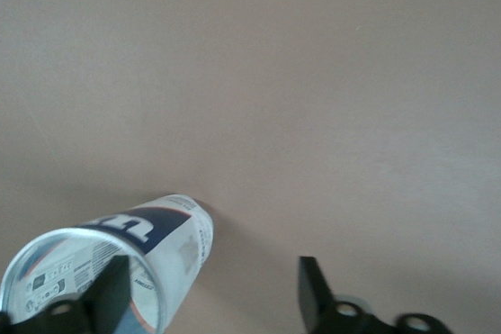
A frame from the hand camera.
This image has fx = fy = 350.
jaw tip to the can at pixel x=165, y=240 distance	0.055 m
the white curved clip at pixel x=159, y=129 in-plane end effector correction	white curved clip not visible
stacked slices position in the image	no stacked slices visible
